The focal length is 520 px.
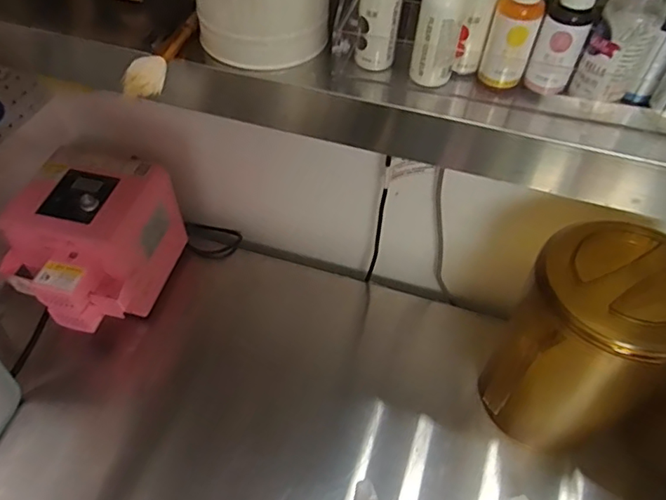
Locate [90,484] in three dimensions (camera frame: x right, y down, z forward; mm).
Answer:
(-449, 435, 921)

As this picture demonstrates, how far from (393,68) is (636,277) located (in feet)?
1.144

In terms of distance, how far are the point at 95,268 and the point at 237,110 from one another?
0.427 m

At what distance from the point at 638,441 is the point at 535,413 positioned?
16.8 centimetres

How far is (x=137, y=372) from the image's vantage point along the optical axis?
0.980m

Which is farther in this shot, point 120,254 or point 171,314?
point 171,314

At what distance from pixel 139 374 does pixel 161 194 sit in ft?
1.355

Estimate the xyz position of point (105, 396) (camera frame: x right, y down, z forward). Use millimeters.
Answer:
(-433, 278, 957)

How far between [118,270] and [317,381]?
0.519 metres

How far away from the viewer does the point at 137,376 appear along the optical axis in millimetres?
984

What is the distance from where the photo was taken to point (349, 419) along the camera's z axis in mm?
1086

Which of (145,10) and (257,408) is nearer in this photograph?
(145,10)

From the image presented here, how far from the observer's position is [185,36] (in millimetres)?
356

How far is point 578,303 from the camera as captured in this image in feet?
1.745

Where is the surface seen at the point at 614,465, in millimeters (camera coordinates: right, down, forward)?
(391, 302, 734)

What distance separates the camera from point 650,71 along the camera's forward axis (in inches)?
12.30

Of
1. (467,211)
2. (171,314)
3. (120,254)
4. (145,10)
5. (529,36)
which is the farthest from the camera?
(171,314)

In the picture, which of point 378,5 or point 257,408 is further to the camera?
point 257,408

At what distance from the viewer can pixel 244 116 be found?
38.6cm

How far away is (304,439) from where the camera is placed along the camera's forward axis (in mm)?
1116

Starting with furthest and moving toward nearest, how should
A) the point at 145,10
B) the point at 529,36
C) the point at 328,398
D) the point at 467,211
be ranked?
1. the point at 328,398
2. the point at 467,211
3. the point at 145,10
4. the point at 529,36

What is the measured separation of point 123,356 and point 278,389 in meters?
0.370

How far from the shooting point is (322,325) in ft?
3.434
